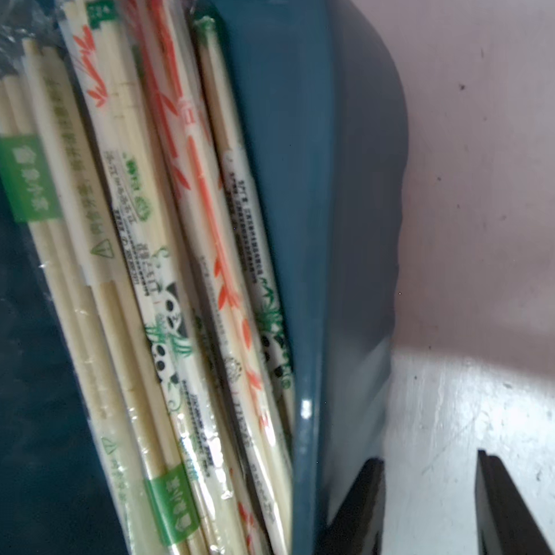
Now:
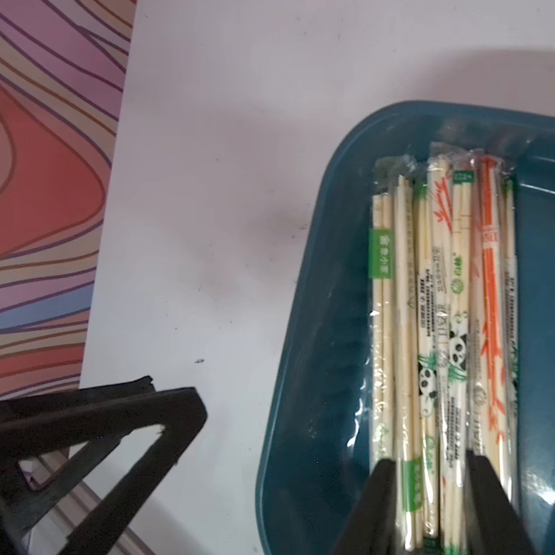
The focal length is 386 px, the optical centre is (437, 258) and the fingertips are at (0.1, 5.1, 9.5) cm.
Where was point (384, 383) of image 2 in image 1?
[96, 378]
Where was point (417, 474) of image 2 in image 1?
[175, 492]
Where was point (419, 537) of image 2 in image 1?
out of view
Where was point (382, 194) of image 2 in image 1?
out of view
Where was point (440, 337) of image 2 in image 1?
[154, 295]
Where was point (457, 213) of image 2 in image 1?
[110, 83]
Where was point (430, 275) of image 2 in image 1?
[121, 200]
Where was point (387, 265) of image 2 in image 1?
[44, 197]
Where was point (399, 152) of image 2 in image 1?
out of view
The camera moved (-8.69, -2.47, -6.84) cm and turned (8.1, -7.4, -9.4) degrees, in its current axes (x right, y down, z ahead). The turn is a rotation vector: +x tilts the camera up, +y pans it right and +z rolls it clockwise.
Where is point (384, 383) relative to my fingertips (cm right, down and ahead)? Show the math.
Match in image 1: (96, 378)
Lens distortion: small
Without the rotation = (96, 378) rotated by (-8.1, 7.4, 9.4) degrees = (146, 374)
Disparity in x = 146 - 384 = -238 px
Pixels from centre = 146 - 437 = -291 px
Depth = (focal length * move right - pixels from centre * move ahead) / disparity = (386 * (-8.69) - (-291) * (-6.84)) / (-238) = (-3354.34 - 1990.44) / (-238) = -5344.78 / (-238) = 22.5 cm
Right of the camera ≈ -3.1 cm
Down from the camera ≈ 6.7 cm
Offset = (right, down, depth) - fingertips = (-3.1, 6.7, 22.5) - (0.1, 5.1, 9.5) = (-3.2, 1.6, 13.0) cm
Would closing now pinch that exact spot? no
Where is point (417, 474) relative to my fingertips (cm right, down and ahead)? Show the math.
Match in image 1: (175, 492)
Lens distortion: small
Without the rotation = (175, 492) rotated by (-8.1, 7.4, 9.4) degrees = (185, 505)
Disparity in x = 185 - 417 = -232 px
Pixels from centre = 185 - 437 = -252 px
Depth = (focal length * move right - pixels from centre * move ahead) / disparity = (386 * (-8.69) - (-252) * (-6.84)) / (-232) = (-3354.34 - 1723.68) / (-232) = -5078.02 / (-232) = 21.9 cm
Right of the camera ≈ -1.1 cm
Down from the camera ≈ 11.4 cm
Offset = (right, down, depth) - fingertips = (-1.1, 11.4, 21.9) - (0.1, 5.1, 9.5) = (-1.2, 6.3, 12.4) cm
Would closing now pinch that exact spot? no
